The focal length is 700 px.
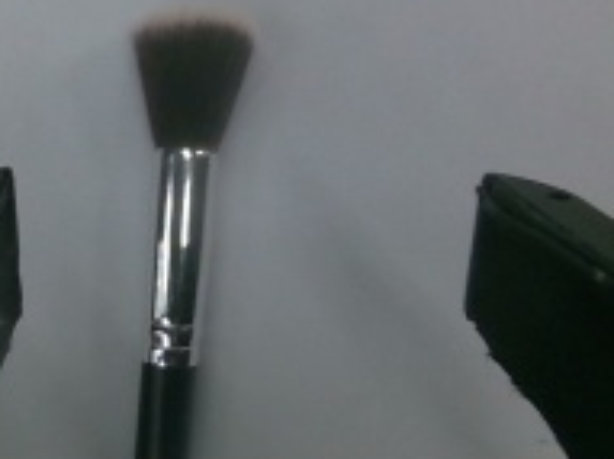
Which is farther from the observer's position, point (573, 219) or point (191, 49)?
point (191, 49)

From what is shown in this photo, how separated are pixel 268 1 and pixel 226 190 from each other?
0.044 m

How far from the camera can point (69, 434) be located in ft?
0.503

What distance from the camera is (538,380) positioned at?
0.095 metres

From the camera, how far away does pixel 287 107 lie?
0.158 metres

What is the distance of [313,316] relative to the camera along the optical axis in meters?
0.159

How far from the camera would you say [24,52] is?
0.151 metres

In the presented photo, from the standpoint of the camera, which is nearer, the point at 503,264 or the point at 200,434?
the point at 503,264

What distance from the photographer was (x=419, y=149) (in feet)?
0.529

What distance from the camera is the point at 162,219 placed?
0.491ft

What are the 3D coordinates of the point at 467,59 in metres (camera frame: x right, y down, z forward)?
(0.035, -0.038, 0.162)

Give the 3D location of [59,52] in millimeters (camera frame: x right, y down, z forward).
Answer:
(-57, -41, 152)

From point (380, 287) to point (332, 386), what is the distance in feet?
0.080

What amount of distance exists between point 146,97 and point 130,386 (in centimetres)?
6.5

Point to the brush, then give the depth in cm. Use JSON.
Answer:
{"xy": [184, 223], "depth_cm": 14.8}

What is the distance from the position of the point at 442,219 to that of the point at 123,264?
0.234ft

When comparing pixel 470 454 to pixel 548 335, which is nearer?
pixel 548 335

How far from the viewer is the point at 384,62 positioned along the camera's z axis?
16.0 cm
